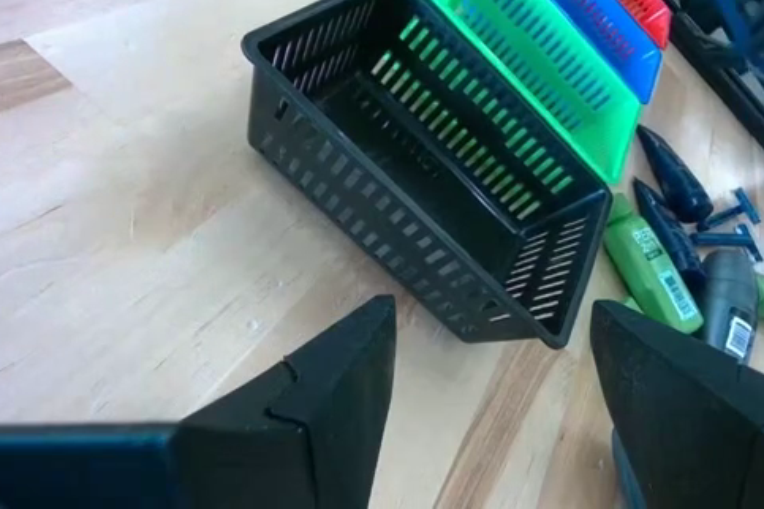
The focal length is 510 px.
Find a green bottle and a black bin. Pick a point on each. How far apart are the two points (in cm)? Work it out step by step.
Green bottle: pixel (636, 250), depth ≈ 31.6 cm
Black bin: pixel (400, 131), depth ≈ 28.0 cm
Offset in the image plane ≈ 15.7 cm
Depth offset = 31.6 − 28.0 = 3.6 cm
Distance = √(offset in the image plane² + depth offset²) = √(15.7² + 3.6²) = 16.1 cm
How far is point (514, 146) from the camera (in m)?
0.276
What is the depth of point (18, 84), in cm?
17.5
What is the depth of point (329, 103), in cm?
26.1
